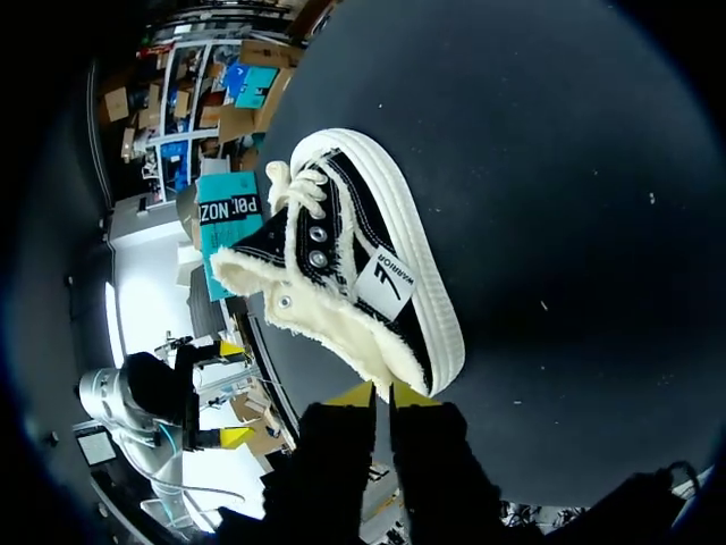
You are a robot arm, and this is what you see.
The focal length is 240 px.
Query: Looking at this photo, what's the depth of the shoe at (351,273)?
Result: 0.141 m
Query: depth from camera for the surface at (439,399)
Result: 0.202 m
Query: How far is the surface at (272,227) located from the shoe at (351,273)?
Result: 0.058 m
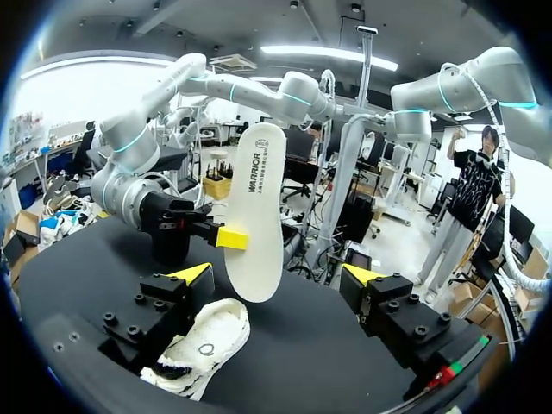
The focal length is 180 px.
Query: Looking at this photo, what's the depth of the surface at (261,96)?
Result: 0.503 m
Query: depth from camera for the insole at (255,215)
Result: 0.235 m
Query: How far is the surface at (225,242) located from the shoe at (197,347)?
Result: 0.183 m
